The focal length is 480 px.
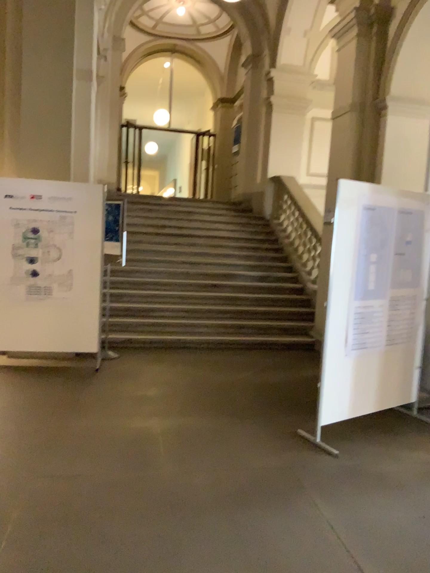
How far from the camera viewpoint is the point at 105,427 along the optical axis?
11.8ft

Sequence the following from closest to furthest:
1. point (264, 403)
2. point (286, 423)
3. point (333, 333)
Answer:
point (333, 333), point (286, 423), point (264, 403)

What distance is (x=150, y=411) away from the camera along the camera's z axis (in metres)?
3.95

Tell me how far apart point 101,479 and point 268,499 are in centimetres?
100

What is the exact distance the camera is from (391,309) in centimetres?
387

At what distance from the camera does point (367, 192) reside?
3.56 meters

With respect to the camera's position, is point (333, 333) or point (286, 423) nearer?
point (333, 333)

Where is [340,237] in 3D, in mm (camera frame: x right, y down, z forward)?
(901, -344, 3475)

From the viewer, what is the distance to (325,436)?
3.64 m

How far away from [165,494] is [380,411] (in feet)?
7.48

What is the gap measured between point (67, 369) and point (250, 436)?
2.29 meters

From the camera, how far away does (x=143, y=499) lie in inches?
105

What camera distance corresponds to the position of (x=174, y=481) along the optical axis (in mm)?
2877

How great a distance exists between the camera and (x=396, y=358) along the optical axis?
4004 mm

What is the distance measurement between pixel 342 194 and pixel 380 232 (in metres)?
0.44

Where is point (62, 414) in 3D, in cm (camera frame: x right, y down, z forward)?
(-121, 102, 380)

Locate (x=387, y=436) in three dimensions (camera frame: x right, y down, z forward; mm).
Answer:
(1337, 1183, 3744)

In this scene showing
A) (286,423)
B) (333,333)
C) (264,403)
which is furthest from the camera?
(264,403)

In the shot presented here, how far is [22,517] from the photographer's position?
246 centimetres

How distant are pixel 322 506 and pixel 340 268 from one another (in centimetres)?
159

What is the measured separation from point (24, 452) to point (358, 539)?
2.11 m
